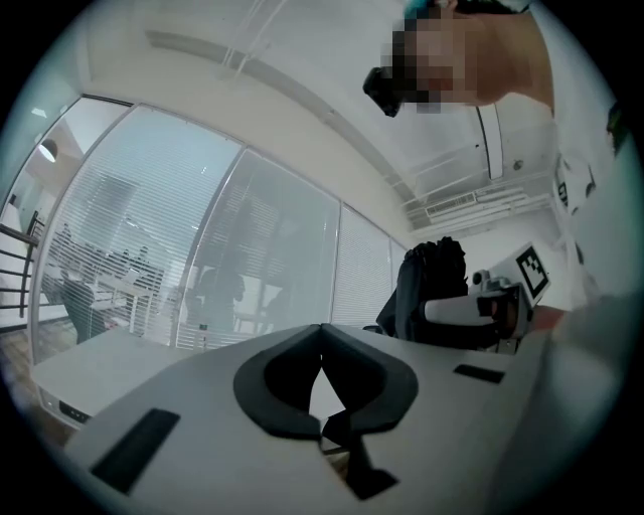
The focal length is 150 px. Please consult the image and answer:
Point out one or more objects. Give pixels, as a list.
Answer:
- umbrella [433,287]

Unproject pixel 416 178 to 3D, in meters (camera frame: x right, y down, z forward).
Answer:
(1.727, -1.440, 2.351)

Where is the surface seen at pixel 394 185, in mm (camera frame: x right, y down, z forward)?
(1460, -1429, 2714)

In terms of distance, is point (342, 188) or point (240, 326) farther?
point (342, 188)

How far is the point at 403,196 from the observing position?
117.24 inches

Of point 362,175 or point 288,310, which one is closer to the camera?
point 288,310

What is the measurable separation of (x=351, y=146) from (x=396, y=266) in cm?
207.6

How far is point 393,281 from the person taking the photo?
83.65 inches

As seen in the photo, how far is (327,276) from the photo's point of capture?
1328 mm

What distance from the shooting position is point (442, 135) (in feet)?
5.036

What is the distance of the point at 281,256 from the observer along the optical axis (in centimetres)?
108.5

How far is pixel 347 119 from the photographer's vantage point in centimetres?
168.0

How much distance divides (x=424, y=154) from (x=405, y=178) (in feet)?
1.825

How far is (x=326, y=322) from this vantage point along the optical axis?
4.038 ft

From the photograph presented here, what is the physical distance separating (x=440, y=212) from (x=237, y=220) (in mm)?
3243

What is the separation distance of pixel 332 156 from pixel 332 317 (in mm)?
1872

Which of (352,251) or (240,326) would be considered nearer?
(240,326)

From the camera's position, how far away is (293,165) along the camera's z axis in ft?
4.272
